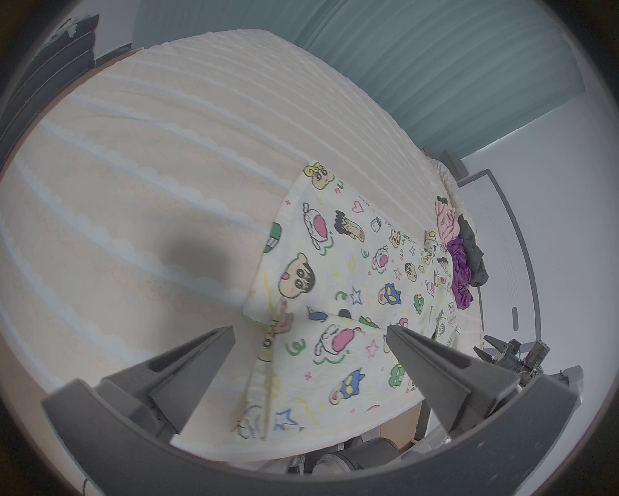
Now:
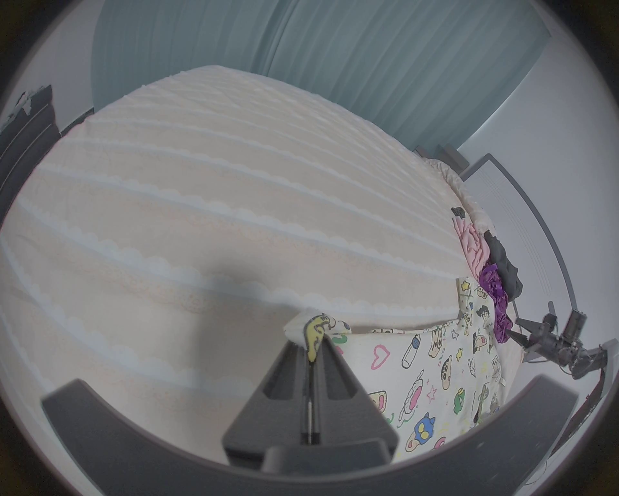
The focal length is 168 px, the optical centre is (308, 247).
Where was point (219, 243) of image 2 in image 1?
[288, 132]
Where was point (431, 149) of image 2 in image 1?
[437, 152]
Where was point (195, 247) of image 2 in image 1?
[276, 129]
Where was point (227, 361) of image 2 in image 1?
[287, 174]
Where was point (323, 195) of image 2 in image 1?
[342, 137]
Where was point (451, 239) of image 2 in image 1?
[428, 211]
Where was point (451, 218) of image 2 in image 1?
[434, 201]
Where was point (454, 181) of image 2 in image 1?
[449, 181]
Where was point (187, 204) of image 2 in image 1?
[270, 111]
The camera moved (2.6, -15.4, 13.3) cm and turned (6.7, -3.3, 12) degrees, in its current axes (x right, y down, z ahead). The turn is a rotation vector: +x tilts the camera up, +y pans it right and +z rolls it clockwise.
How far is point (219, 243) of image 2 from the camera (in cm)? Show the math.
Match in image 1: (288, 132)
Lens distortion: too large to triangulate
Depth ≈ 14.7 cm
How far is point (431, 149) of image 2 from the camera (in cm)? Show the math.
Match in image 1: (437, 152)
Lens distortion: too large to triangulate
Depth ≈ 124.1 cm
